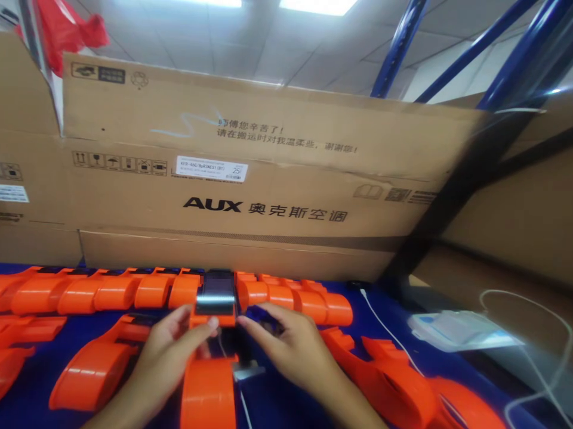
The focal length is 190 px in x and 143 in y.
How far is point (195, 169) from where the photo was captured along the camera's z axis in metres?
0.350

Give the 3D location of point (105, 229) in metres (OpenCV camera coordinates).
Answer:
(-0.418, 0.050, 0.347)

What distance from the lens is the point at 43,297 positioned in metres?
0.228

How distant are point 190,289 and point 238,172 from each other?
1.065ft

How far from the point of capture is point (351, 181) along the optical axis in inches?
18.84

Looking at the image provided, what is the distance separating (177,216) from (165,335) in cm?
28.2

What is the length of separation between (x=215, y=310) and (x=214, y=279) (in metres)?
0.240

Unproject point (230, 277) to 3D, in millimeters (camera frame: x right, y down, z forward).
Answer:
(-146, 218, 481)

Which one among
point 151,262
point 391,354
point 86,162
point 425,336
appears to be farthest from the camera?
point 425,336

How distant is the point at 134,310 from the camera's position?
0.298 metres

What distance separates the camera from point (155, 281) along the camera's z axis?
32.0 cm

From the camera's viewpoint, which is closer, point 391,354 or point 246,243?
point 391,354

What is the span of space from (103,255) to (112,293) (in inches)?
7.24

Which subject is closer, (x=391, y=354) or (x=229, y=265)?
(x=391, y=354)

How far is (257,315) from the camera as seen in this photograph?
10.94 inches

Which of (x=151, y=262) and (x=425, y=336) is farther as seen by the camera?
(x=425, y=336)

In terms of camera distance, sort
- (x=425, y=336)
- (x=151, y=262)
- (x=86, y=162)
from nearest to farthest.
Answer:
(x=86, y=162) < (x=151, y=262) < (x=425, y=336)

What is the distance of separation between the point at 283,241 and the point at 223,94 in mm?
442

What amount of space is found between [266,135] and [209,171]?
147 mm

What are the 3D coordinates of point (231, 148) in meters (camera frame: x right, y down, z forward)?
(-0.107, -0.173, 0.360)

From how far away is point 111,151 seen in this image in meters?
0.278

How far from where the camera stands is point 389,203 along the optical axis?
0.542 metres

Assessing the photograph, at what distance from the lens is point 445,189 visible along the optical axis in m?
0.569
